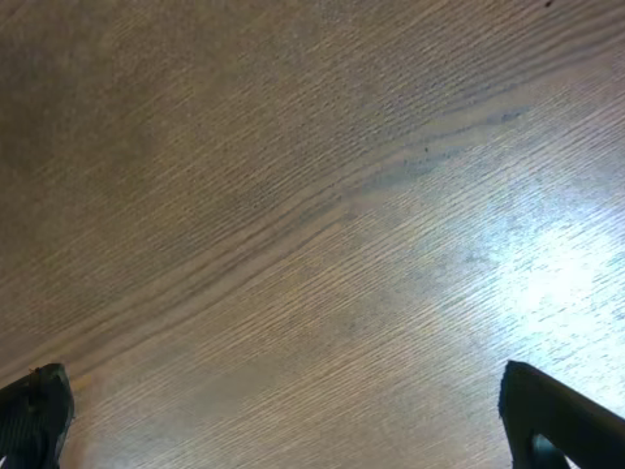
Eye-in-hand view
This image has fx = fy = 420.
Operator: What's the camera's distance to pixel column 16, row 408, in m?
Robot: 0.071 meters
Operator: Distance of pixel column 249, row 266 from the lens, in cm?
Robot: 22.5 centimeters
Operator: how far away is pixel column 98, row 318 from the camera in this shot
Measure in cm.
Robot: 22.4 centimeters
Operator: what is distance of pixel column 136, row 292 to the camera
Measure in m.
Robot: 0.222 meters
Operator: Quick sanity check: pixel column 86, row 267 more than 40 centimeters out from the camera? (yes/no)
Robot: No
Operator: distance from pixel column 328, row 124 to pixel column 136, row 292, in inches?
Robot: 5.3 inches
